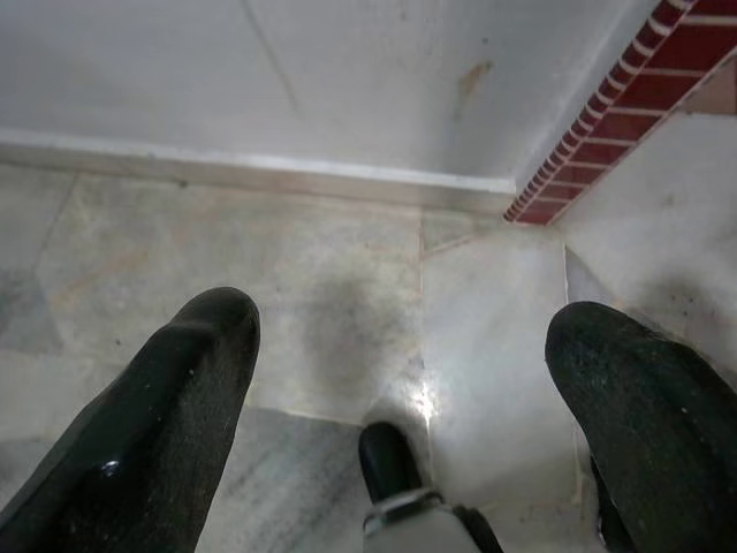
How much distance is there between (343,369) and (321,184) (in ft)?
0.870

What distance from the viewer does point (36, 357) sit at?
2.284 ft

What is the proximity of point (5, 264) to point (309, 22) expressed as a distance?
645 millimetres

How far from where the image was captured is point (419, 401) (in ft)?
2.136

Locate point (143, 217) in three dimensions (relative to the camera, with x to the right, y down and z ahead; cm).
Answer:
(-35.8, -9.6, 72.7)

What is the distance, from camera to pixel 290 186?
2.293ft

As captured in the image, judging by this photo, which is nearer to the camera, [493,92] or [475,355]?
[493,92]

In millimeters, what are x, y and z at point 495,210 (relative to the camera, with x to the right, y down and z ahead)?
(175, -99, 679)

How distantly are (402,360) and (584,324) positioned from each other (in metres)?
0.583

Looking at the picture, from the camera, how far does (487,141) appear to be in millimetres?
524

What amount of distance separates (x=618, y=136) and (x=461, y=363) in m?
0.356

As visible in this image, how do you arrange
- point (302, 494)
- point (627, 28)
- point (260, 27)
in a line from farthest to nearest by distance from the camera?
point (302, 494) > point (260, 27) > point (627, 28)

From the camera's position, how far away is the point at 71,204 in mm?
739

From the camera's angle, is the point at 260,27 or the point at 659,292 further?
the point at 659,292

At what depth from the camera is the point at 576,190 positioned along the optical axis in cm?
55.1

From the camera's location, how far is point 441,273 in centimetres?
68.5

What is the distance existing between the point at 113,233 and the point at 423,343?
504 mm

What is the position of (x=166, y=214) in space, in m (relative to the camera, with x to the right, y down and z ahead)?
(-0.321, -0.099, 0.725)

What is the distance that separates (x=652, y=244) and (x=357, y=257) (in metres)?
0.429

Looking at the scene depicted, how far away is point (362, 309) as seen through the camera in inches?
26.79

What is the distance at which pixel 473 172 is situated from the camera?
601 mm

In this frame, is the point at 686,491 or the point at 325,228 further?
the point at 325,228

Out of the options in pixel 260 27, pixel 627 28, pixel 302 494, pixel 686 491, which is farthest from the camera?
pixel 302 494
